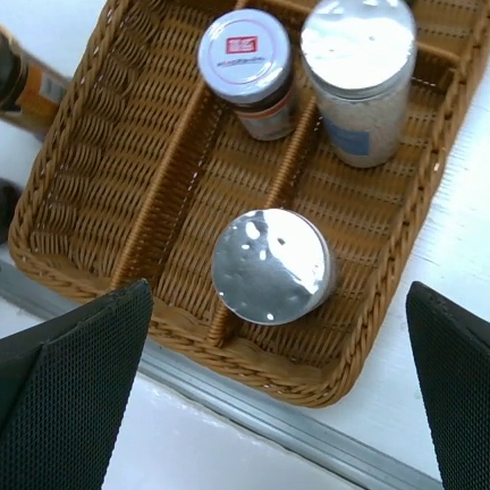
Any idea how wide the grey-lidded jar at pixel (275,264) is, in mm? No need to be exact. Answer: roughly 58 millimeters
For the white-lidded jar at pixel (360,32) and the wicker tray at pixel (145,167), which is farther from the camera? Answer: the wicker tray
Guess how far the grey-lidded jar at pixel (275,264) is from the lens. In mm, please. No need to be exact. Answer: roughly 214 millimeters
Could you work out the distance between the grey-lidded jar at pixel (275,264) and the white-lidded jar at pixel (360,32), in mm? No need to be exact. Answer: roughly 124 millimeters
